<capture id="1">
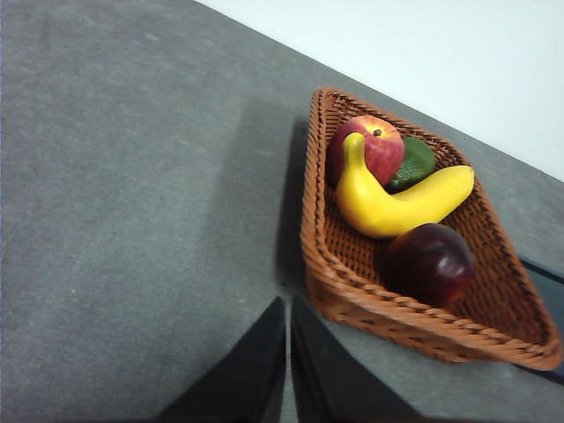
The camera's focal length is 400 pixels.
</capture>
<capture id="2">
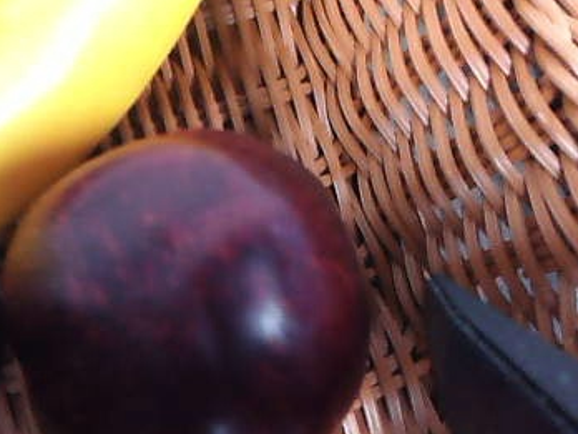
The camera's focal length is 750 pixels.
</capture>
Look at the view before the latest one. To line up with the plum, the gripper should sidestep right.
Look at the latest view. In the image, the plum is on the left.
